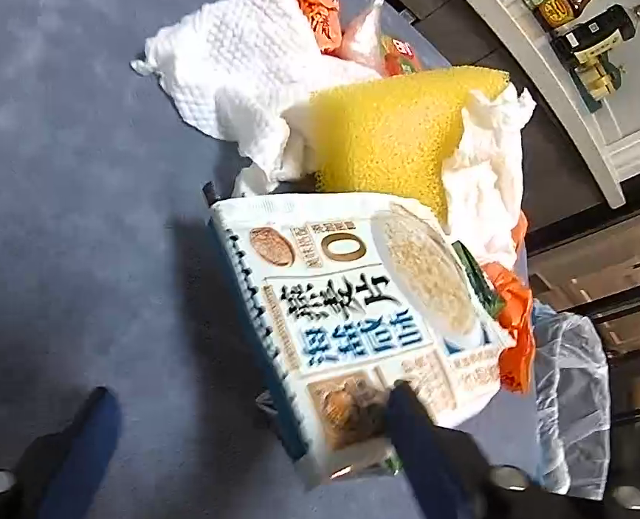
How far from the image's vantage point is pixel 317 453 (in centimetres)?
11.2

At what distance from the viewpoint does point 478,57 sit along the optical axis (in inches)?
26.27

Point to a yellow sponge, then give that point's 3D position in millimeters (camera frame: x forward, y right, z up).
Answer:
(390, 136), at (180, 30, 50)

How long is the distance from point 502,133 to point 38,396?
8.38 inches

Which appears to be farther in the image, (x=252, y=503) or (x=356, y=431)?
(x=252, y=503)

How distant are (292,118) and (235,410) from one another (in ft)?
0.397

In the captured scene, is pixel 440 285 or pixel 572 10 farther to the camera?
pixel 572 10

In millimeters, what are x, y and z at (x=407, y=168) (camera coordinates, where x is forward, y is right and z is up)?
(194, 39, 40)

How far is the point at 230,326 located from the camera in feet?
0.552

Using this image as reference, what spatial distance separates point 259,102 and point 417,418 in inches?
5.50

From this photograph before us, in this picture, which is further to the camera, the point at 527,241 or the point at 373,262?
the point at 527,241

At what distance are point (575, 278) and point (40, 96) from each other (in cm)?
269.5

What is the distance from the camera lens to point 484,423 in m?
0.269

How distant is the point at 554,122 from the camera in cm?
74.7

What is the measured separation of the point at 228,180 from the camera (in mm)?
190

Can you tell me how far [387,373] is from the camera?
0.134m

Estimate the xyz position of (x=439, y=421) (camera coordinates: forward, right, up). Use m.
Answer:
(0.133, 0.039, -0.050)

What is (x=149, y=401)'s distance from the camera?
0.452 feet
